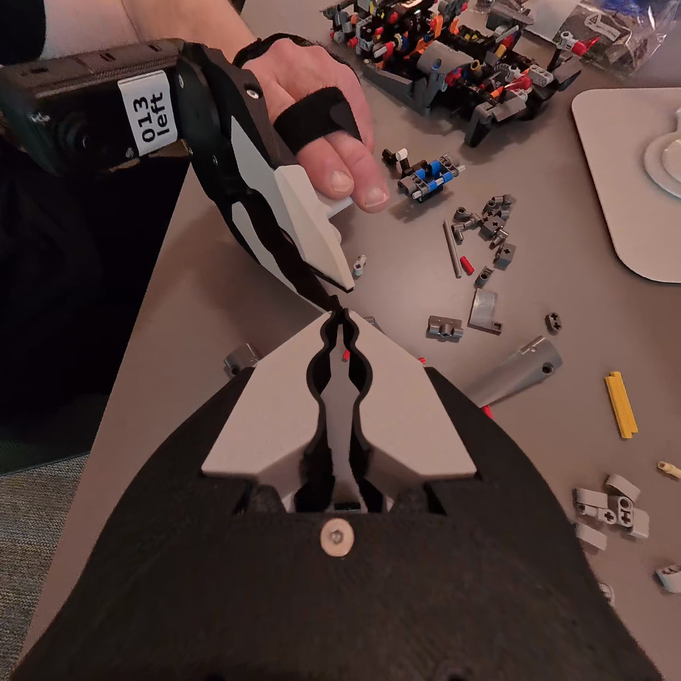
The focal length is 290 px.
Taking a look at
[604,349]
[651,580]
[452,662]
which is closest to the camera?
[452,662]

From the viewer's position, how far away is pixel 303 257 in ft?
0.475

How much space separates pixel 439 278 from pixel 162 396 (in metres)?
0.232

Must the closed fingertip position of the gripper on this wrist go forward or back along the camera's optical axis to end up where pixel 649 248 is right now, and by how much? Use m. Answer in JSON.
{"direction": "forward", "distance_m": 0.074}

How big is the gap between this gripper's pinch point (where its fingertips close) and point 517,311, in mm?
150

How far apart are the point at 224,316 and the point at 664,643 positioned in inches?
12.88

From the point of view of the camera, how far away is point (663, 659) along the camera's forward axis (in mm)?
147

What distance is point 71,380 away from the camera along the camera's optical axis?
344 millimetres

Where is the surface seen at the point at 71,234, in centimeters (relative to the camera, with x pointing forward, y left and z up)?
(30.5, 28.7, 11.3)

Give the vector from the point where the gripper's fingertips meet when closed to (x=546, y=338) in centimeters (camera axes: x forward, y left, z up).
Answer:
(4.1, -13.9, -1.3)

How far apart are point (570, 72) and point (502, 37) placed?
0.233ft

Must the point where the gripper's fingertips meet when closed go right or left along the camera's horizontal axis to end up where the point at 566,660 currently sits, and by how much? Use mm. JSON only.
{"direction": "right", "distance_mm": 29}

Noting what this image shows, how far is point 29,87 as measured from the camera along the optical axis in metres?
0.123

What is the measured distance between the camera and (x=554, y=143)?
27.6 cm

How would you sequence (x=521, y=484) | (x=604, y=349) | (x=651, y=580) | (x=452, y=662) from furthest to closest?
(x=604, y=349) → (x=651, y=580) → (x=521, y=484) → (x=452, y=662)

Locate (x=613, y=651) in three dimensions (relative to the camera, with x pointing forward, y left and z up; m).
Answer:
(0.041, -0.039, -0.045)

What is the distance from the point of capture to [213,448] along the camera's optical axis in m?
0.068

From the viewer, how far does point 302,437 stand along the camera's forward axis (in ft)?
0.234

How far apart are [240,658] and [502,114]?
35.7 cm

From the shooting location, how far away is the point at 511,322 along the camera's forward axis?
0.216 m

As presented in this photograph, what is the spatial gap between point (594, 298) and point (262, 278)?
10.32 inches

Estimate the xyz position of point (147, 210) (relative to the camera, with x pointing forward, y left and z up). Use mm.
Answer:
(422, 285, 192)

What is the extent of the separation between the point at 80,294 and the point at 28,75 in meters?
0.245

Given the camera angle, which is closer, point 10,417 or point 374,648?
point 374,648

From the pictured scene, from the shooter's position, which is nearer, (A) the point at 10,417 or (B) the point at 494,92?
(B) the point at 494,92

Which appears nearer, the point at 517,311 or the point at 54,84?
the point at 54,84

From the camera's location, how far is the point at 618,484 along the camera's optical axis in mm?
168
